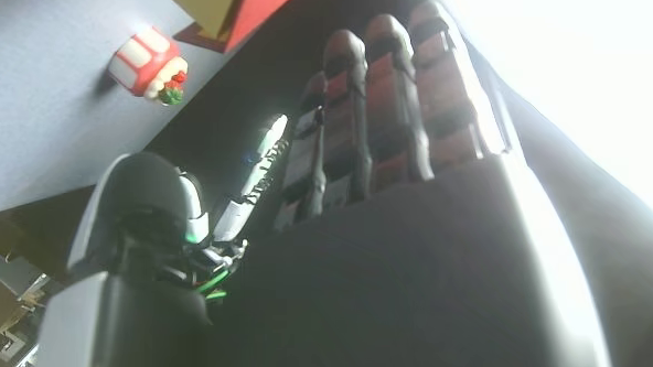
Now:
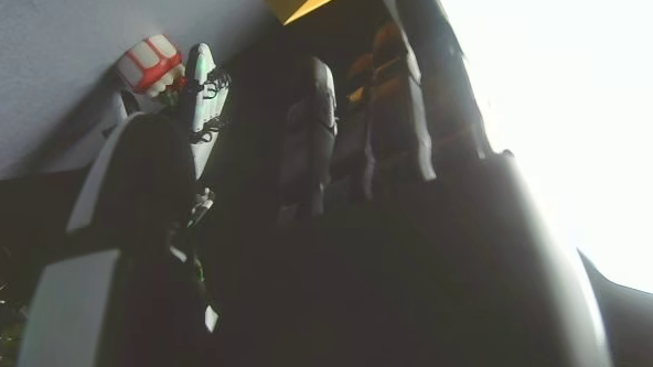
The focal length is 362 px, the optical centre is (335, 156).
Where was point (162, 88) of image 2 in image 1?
[160, 87]
